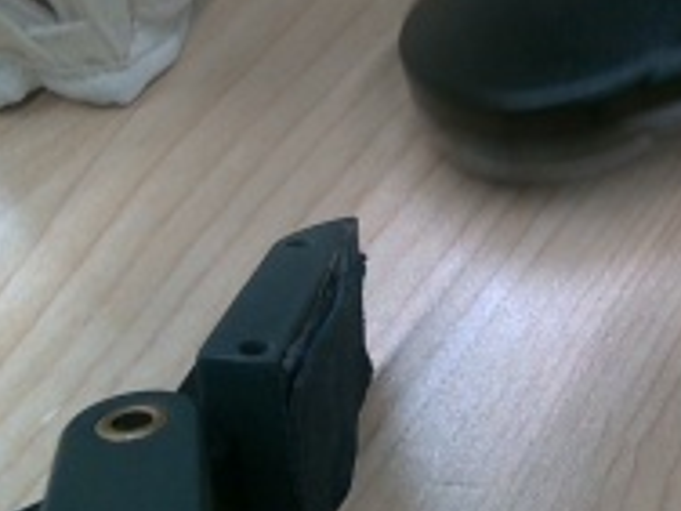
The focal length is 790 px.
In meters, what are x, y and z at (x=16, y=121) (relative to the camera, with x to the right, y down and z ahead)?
(-0.058, -0.024, 0.156)

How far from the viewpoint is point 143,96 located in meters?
0.154

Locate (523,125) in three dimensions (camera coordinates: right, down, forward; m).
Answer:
(0.027, -0.019, 0.111)

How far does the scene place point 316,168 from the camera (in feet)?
0.451

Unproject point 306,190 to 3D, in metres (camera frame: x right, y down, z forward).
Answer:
(-0.005, -0.011, 0.135)

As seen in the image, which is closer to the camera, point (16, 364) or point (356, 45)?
point (16, 364)

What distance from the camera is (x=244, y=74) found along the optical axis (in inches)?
6.01

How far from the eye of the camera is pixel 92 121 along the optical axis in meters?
0.152

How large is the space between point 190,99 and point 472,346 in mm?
73

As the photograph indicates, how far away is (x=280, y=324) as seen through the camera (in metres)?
0.074

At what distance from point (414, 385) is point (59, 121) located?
0.085 m

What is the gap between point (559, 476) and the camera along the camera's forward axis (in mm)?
101

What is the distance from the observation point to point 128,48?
0.475 feet

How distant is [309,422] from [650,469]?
0.171 feet

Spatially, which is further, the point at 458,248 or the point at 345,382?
the point at 458,248

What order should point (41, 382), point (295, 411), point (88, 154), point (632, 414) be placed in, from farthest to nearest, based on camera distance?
point (88, 154) > point (41, 382) > point (632, 414) > point (295, 411)

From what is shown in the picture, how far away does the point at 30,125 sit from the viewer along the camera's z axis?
155 mm

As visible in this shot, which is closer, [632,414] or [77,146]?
[632,414]

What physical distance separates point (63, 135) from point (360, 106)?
54mm

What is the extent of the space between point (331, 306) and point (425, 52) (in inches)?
2.23

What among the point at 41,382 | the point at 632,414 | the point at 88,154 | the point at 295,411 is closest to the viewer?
the point at 295,411

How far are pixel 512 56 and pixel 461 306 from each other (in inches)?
1.51

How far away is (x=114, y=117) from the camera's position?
152mm
